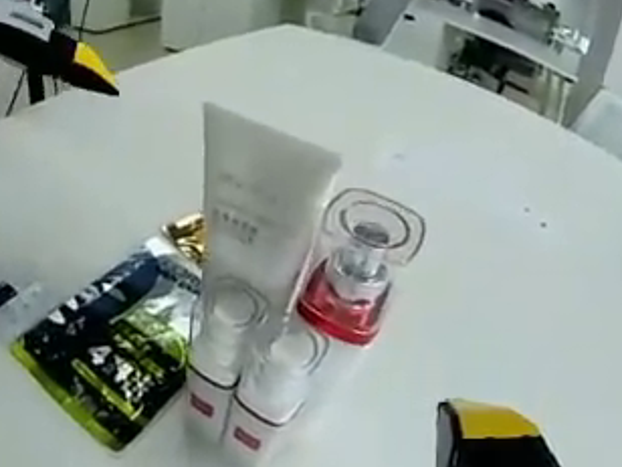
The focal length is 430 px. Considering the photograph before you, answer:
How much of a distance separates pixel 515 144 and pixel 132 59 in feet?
8.863

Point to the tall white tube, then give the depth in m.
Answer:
[263, 205], 0.167 m

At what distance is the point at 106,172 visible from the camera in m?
0.420

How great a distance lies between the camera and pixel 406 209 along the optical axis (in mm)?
480

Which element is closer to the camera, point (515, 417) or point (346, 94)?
point (515, 417)

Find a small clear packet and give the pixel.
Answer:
(1, 298)

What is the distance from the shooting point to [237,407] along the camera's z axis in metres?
0.185

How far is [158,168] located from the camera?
1.459 ft

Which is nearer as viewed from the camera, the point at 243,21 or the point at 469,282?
the point at 469,282

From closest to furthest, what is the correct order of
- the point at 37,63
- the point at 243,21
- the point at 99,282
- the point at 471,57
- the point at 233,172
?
the point at 233,172 < the point at 37,63 < the point at 99,282 < the point at 243,21 < the point at 471,57

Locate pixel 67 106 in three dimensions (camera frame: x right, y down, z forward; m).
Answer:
(-0.343, -0.187, 0.524)

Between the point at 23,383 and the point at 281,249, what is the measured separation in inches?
8.08

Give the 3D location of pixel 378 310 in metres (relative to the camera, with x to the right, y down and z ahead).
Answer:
(0.029, 0.032, 0.176)

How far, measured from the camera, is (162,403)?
0.803ft

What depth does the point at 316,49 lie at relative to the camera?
936 mm

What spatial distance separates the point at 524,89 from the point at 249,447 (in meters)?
3.682

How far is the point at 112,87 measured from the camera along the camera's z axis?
238 mm

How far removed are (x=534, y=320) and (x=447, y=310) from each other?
10.5 centimetres

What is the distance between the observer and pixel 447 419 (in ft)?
0.344
